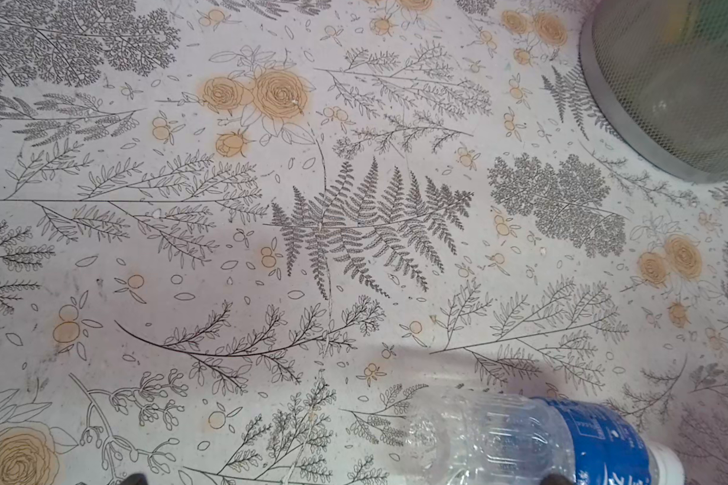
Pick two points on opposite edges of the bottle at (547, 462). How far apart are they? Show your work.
Real size ≈ 16.1 cm
Edges: (403, 449), (683, 476)
Size in pixels = √((683 − 403)² + (476 − 449)²) = 281 px
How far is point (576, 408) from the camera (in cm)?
21.8
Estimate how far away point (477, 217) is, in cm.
30.3
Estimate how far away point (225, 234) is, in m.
0.254
